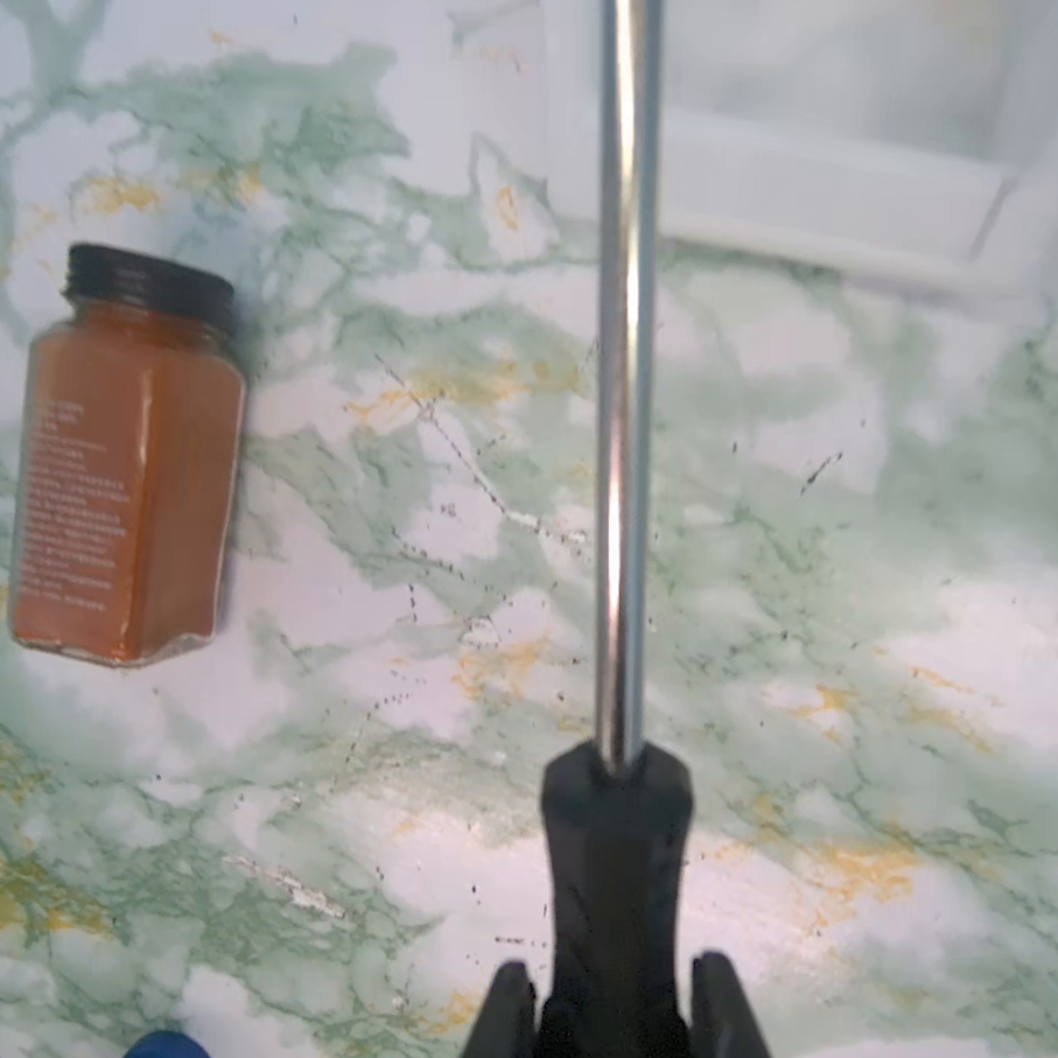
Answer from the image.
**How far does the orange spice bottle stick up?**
~4.5 cm

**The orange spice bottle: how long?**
~10.4 cm

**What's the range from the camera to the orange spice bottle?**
~20.8 cm

